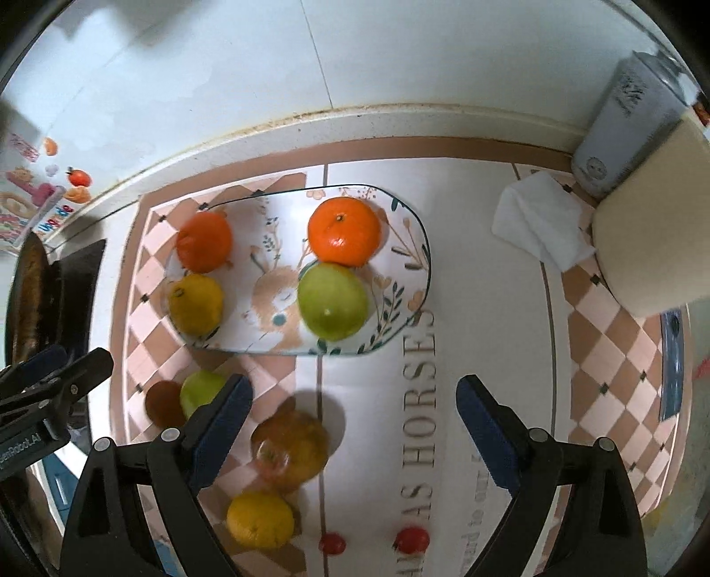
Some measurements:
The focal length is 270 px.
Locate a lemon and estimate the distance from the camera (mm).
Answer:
(261,519), 166 millimetres
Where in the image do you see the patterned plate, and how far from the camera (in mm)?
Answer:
(399,249), 242 millimetres
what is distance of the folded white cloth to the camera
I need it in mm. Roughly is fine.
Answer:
~228 millimetres
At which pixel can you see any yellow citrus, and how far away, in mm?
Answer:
(195,304), 212 millimetres
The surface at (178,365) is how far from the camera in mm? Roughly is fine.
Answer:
~264 millimetres
